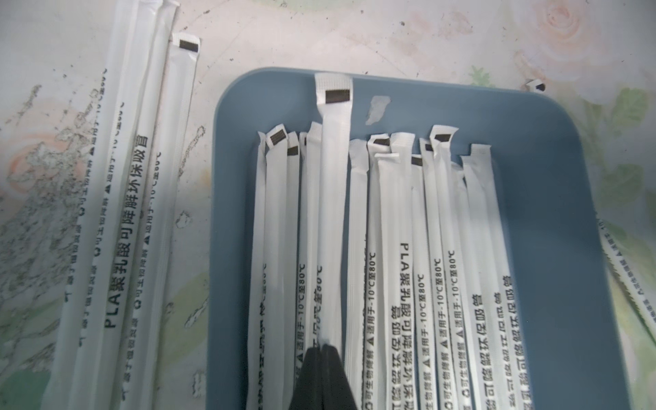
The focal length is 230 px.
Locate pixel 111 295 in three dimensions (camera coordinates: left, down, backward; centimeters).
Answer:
(10.0, 3.4, -11.0)

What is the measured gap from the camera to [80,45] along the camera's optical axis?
0.406 ft

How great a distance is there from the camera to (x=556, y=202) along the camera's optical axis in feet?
0.43

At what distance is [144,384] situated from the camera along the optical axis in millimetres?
106

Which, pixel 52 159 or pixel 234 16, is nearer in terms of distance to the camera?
pixel 52 159

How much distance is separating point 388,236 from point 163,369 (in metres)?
0.13

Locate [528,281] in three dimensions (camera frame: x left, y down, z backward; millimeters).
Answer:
(-125, 35, -138)

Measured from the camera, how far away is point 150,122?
4.90 inches

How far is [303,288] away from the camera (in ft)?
0.38

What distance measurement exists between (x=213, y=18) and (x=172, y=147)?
8.0 cm

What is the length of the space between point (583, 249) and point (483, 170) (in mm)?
63

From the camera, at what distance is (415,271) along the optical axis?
0.13 meters

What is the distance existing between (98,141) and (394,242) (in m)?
0.16

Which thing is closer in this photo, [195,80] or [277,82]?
[277,82]

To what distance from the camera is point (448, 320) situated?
0.13 meters

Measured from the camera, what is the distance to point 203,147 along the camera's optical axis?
128 millimetres

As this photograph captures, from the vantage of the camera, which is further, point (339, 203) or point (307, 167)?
point (307, 167)
